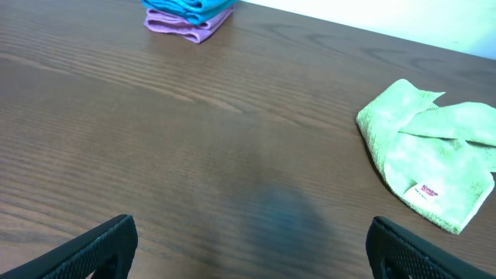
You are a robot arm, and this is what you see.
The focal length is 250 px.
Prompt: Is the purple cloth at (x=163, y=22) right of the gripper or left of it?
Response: left

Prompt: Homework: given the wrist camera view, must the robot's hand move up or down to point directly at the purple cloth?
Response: up

